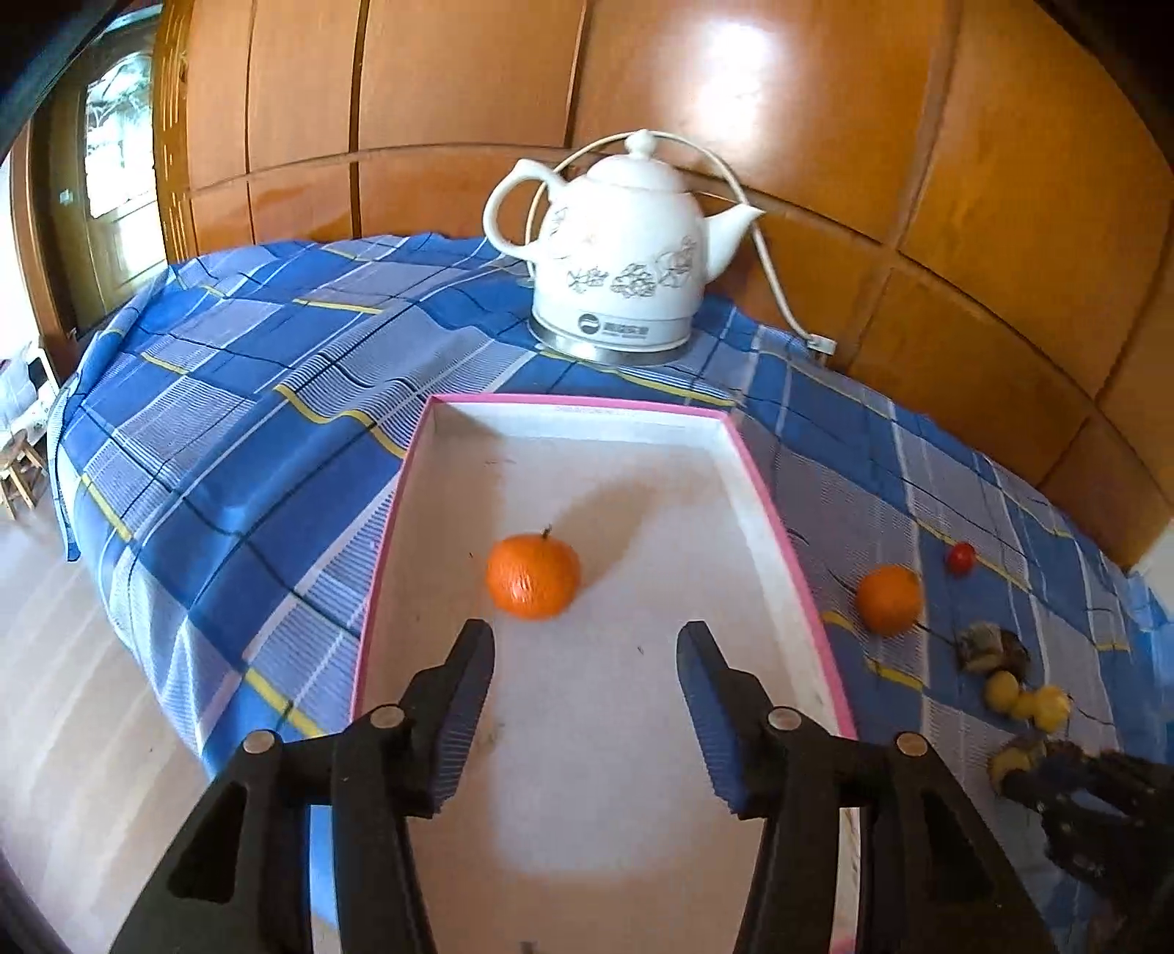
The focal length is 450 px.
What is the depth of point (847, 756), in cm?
6.5
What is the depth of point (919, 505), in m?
0.302
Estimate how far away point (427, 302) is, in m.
0.366
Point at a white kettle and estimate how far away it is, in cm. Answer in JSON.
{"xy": [620, 256], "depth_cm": 29.2}
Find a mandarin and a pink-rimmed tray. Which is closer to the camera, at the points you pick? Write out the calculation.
Mandarin: at (533, 575), depth ≈ 17.1 cm
Pink-rimmed tray: at (685, 539), depth ≈ 23.6 cm
Comparison: 17.1 < 23.6
Answer: mandarin
